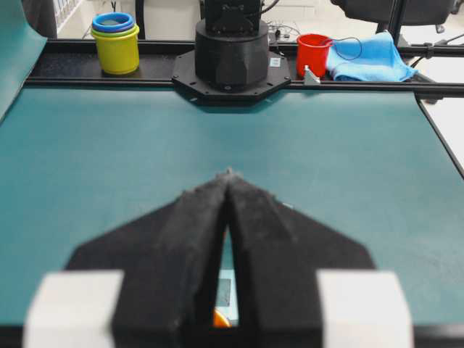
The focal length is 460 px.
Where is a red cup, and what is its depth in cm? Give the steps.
Location: (314, 51)
Endpoints: (297, 55), (327, 56)
Size in the image = √((327 − 297)² + (56 − 55)²) = 30 px
True size ≈ 5.5 cm
Distance from the camera = focal length × true size / size in the image = 460 × 5.5 / 30 = 84.3 cm
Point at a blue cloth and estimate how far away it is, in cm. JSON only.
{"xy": [370, 58], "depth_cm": 90.3}
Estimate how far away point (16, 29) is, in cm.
85.7
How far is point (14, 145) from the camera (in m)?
0.677
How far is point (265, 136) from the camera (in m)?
0.704
